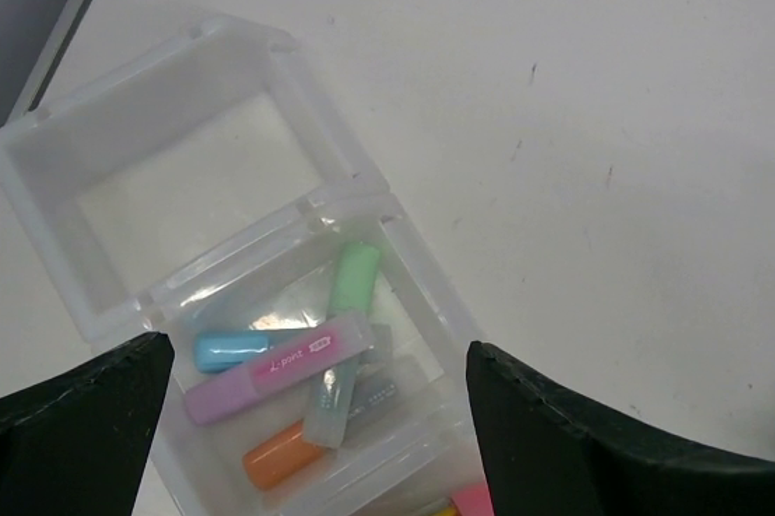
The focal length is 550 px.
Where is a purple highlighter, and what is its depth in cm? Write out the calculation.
Position in the image: (344, 336)
Edges: (189, 413), (368, 324)
Apparent span = √((368 − 189)² + (413 − 324)²) = 200 px
True span ≈ 11.4 cm
Distance from the camera = focal length × true span ÷ apparent span = 550 × 11.4 ÷ 200 = 31.4 cm
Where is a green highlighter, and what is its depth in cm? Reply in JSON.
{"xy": [357, 269], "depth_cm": 32.1}
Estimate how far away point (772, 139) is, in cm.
37.2
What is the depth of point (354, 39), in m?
0.372
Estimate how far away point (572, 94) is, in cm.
37.1
